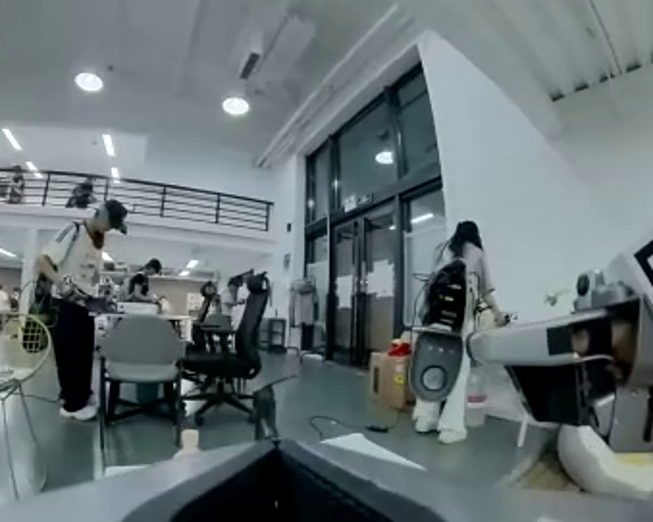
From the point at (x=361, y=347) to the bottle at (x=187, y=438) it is 429 cm.
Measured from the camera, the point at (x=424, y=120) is 417 cm away.
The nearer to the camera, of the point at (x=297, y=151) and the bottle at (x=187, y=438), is the bottle at (x=187, y=438).
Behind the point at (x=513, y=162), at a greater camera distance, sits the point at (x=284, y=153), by 388 cm.
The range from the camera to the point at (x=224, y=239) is 595 cm.
